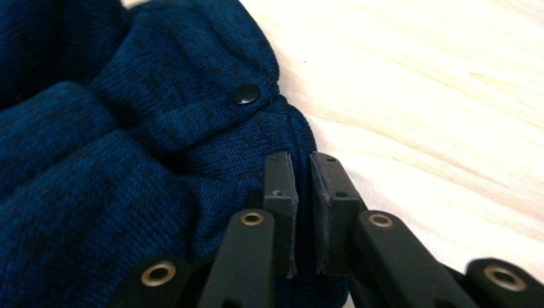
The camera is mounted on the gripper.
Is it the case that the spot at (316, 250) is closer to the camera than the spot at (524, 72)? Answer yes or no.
yes
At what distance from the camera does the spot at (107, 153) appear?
8.5 cm
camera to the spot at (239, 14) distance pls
13.4 cm
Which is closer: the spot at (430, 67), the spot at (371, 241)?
the spot at (371, 241)
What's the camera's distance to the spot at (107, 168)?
8.3 cm
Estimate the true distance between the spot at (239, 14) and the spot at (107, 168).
9.4 cm
